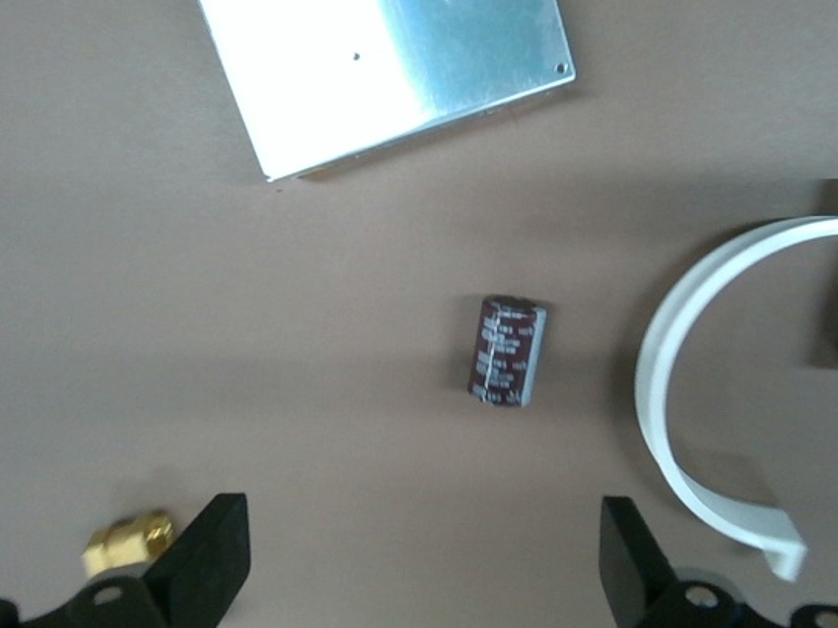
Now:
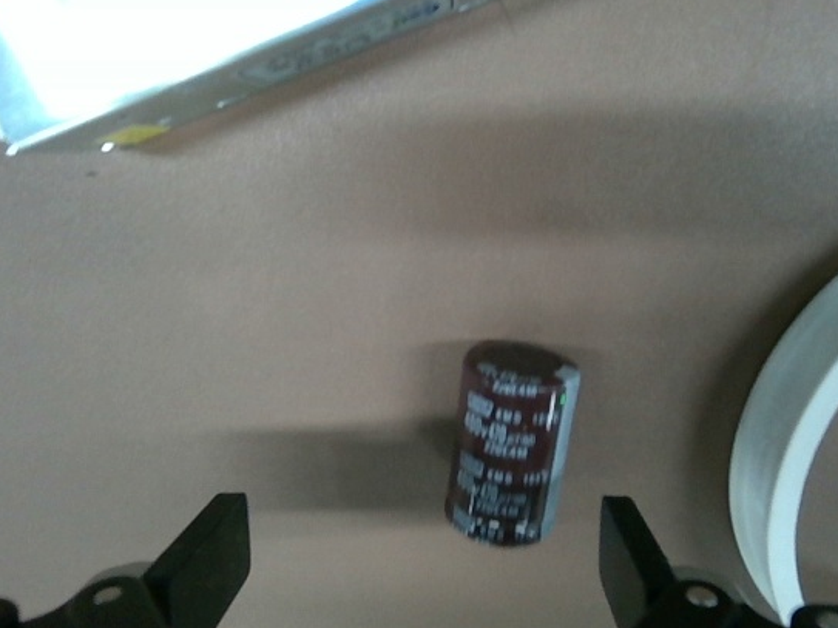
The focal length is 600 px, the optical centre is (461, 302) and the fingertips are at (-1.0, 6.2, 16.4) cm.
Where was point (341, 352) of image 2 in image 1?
[411, 298]
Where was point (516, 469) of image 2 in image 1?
[508, 359]
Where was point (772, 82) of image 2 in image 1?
[657, 156]
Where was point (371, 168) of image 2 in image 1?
[435, 195]
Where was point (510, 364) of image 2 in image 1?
[507, 303]
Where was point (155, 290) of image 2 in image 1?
[307, 258]
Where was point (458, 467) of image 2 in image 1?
[476, 360]
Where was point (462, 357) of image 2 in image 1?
[481, 302]
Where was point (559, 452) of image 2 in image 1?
[533, 353]
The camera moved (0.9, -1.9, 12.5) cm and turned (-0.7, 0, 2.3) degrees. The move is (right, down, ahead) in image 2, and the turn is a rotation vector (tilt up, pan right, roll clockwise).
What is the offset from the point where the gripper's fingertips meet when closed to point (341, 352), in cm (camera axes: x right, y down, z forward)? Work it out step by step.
Same point in image 1: (411, 298)
Lens distortion: small
Without the rotation = (411, 298) rotated by (0.7, 0, -2.3) degrees = (411, 293)
Disparity in x = 411 - 341 = 70 px
Pixels from centre = 411 - 461 = -50 px
Depth = (focal length * move right - pixels from centre * move ahead) / disparity = (600 * 0.9 - (-50) * 12.5) / 70 = (540 - (-625)) / 70 = 1165 / 70 = 16.6 cm
Right of the camera = (x - centre x) * depth / focal length = (341 - 461) * 16.6 / 600 = -3.3 cm
Down from the camera = (y - centre y) * depth / focal length = (352 - 302) * 16.6 / 600 = 1.4 cm
From the fingertips = (right, down, depth) - fingertips = (-3.3, 1.4, 16.6) - (-1.0, 6.2, 16.4) = (-2.3, -4.8, 0.2) cm
Would the fingertips close on that exact spot? no
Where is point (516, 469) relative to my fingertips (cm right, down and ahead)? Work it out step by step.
Same point in image 1: (508, 359)
Lens distortion: small
Without the rotation = (508, 359) rotated by (0.7, 0, -2.3) degrees = (510, 350)
Disparity in y = 350 - 469 = -119 px
Pixels from centre = 350 - 302 = 48 px
Depth = (focal length * move down - pixels from centre * move ahead) / disparity = (600 * (-1.9) - 48 * 12.5) / (-119) = (-1140 - 600) / (-119) = -1740 / (-119) = 14.6 cm
Right of the camera = (x - centre x) * depth / focal length = (516 - 461) * 14.6 / 600 = 1.3 cm
Down from the camera = (y - centre y) * depth / focal length = (469 - 302) * 14.6 / 600 = 4.1 cm
From the fingertips = (right, down, depth) - fingertips = (1.3, 4.1, 14.6) - (-1.0, 6.2, 16.4) = (2.3, -2.1, -1.8) cm
Would the fingertips close on that exact spot? no
